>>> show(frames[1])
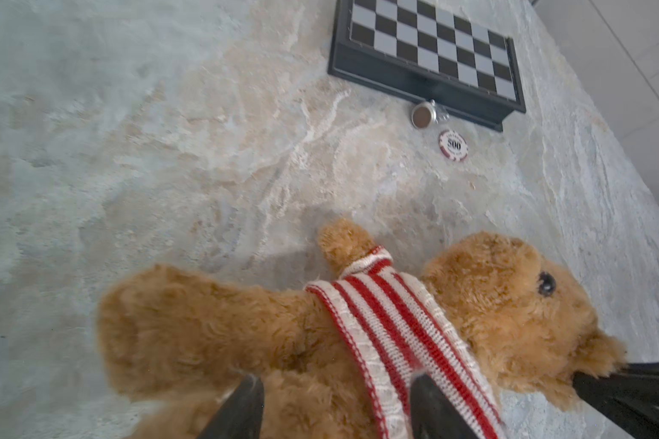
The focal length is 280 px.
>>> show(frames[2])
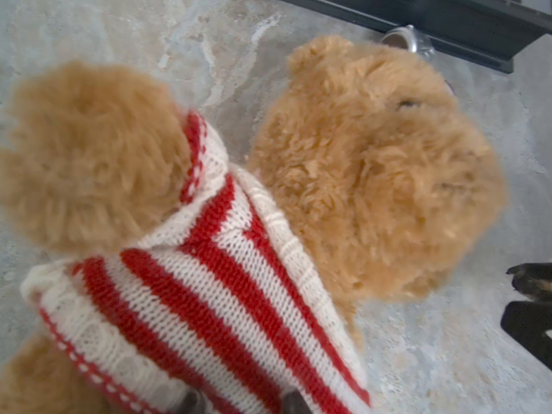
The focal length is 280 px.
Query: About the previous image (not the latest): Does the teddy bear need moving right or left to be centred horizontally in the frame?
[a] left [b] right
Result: a
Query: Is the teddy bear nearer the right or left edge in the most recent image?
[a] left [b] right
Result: b
